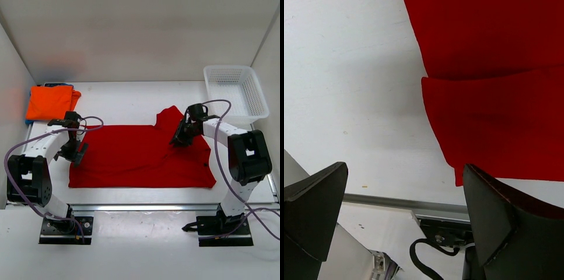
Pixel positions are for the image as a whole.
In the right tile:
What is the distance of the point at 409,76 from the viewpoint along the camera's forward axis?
0.172 metres

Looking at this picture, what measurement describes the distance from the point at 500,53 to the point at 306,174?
33.7 cm

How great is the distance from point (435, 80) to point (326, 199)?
106mm

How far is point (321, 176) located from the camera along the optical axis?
11.3cm

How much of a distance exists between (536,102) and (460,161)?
8.7 centimetres

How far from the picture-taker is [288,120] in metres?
0.253

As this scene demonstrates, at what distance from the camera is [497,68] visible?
0.148m

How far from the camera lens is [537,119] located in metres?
0.166

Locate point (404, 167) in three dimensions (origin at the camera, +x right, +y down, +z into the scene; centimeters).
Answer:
(-2.2, 3.2, 26.2)

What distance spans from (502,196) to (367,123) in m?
0.163

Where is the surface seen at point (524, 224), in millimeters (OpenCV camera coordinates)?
(29, 25, 68)

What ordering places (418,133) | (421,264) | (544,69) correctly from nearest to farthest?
(544,69) < (418,133) < (421,264)

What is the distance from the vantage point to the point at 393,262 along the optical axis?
57.5 cm

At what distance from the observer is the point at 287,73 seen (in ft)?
0.654

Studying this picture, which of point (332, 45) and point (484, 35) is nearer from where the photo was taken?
point (484, 35)

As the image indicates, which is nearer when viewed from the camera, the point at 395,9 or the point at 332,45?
the point at 395,9

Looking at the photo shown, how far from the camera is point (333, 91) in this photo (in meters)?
0.202
